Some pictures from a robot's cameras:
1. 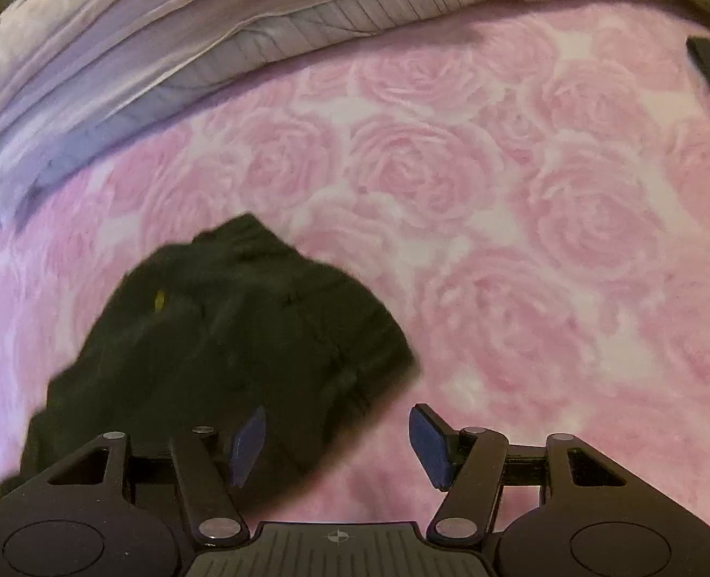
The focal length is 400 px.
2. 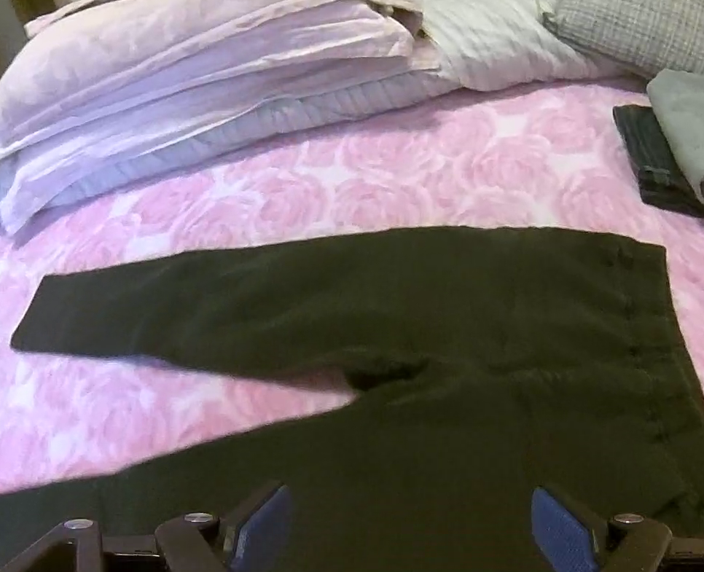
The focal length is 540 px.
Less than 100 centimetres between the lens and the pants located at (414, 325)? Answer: yes
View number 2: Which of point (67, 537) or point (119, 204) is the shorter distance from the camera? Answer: point (67, 537)
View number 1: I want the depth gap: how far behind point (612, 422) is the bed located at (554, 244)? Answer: 5.9 centimetres
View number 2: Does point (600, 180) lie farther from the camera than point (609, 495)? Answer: yes
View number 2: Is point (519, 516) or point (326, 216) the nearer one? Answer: point (519, 516)
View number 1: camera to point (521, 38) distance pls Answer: 35.9 centimetres
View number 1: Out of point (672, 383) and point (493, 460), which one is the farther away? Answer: point (672, 383)
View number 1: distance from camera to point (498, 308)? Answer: 26.6 centimetres
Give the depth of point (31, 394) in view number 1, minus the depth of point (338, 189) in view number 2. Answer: -41.5 centimetres
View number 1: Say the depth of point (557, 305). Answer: 25.5 centimetres
